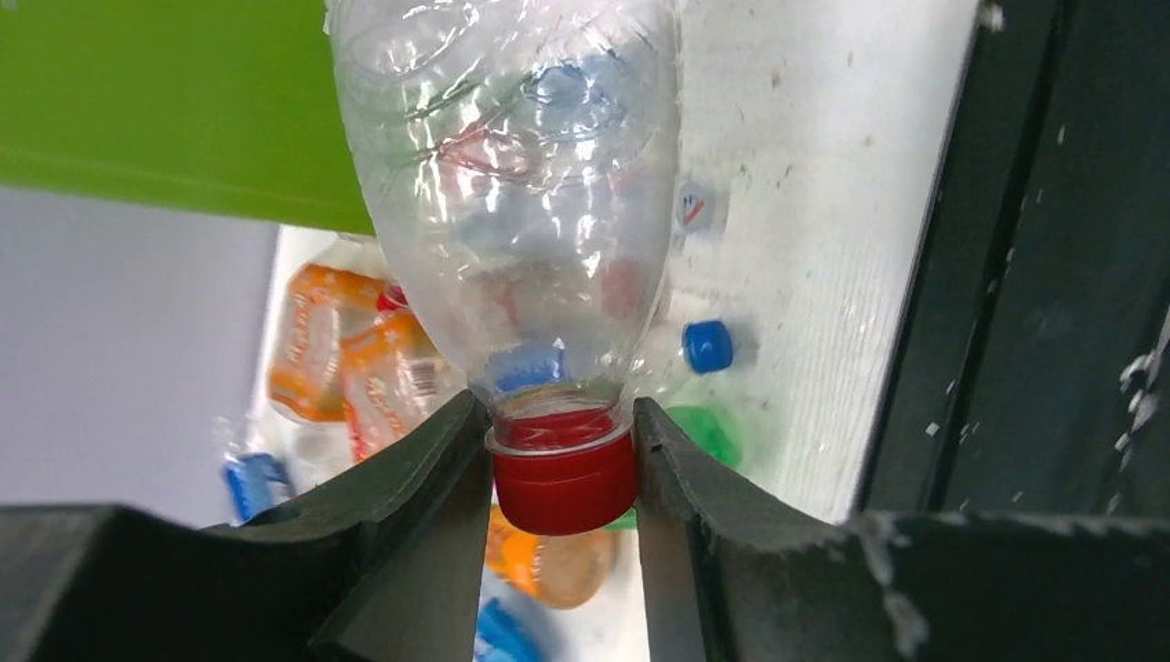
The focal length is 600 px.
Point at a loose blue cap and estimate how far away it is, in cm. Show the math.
Position in the image: (707, 346)
Endpoints: (704, 322), (711, 371)
Apparent span = sqrt((711 - 704)**2 + (371 - 322)**2) = 49 px
True span ~ 2.8 cm
Distance from the camera = focal length * true span / apparent span = 600 * 2.8 / 49 = 34.3 cm
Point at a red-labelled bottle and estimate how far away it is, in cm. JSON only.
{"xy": [511, 206], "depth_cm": 13.2}
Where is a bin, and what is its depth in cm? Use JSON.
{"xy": [138, 97], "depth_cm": 32.8}
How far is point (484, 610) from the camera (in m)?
0.432
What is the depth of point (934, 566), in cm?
3.1
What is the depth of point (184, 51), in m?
0.323
